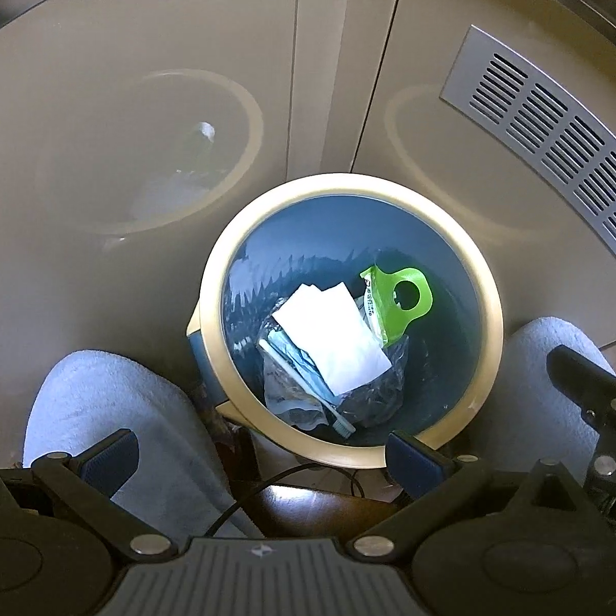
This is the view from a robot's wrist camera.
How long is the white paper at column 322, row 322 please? It's 0.161 m long.
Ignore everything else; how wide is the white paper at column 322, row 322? Around 0.085 m, I'd say.
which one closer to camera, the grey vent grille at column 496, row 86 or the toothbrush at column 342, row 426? That's the grey vent grille.
